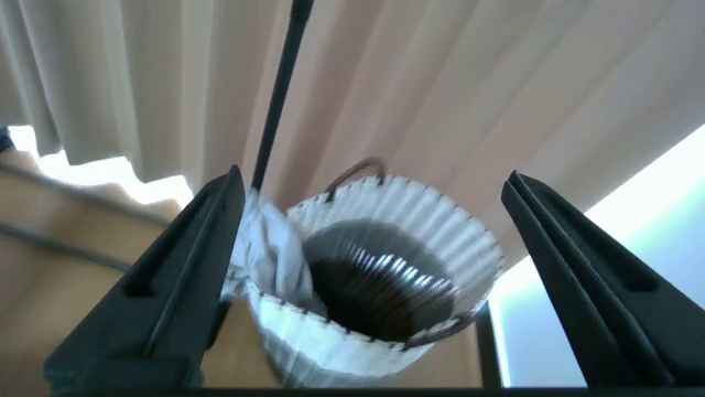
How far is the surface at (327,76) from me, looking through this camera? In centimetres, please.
79.2 centimetres

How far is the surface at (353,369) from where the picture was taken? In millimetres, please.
604 millimetres

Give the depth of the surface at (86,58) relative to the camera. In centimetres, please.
77.6 centimetres

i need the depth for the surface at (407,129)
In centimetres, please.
89.3 centimetres

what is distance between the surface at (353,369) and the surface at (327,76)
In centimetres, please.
59.2 centimetres

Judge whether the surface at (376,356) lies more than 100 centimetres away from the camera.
nope

